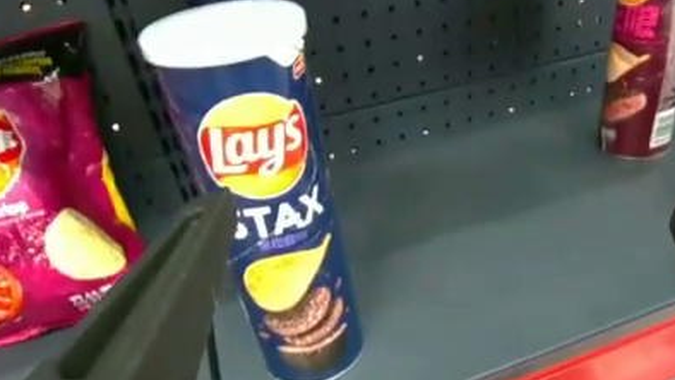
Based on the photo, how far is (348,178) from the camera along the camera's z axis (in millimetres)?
528

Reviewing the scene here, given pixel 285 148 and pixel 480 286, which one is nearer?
pixel 285 148

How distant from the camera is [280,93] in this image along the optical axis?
24.0 cm

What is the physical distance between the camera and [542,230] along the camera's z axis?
41.0 cm

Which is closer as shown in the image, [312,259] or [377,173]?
[312,259]

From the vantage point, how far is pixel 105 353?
0.285 feet

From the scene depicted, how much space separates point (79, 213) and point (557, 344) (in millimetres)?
334

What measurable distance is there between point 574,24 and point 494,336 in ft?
1.235

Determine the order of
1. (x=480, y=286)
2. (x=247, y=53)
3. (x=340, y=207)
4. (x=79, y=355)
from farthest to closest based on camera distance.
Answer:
(x=340, y=207) → (x=480, y=286) → (x=247, y=53) → (x=79, y=355)

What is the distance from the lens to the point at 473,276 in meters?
0.379

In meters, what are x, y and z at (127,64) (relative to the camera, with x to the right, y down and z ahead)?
(-0.165, -0.099, 0.480)

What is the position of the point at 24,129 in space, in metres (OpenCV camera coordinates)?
(-0.208, -0.039, 0.409)

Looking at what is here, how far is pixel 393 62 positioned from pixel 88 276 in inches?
12.28

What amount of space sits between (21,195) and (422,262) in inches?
10.70

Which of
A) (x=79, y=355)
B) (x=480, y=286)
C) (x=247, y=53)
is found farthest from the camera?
(x=480, y=286)

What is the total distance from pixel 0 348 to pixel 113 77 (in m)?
0.220

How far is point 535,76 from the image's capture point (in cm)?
57.1

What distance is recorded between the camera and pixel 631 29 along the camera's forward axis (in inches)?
17.18

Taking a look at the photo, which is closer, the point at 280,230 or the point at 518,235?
the point at 280,230

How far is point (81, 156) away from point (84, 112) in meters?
0.036

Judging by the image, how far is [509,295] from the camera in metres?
0.356

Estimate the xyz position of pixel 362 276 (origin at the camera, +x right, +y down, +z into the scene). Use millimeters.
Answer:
(19, 63, 402)

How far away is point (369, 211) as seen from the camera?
475mm
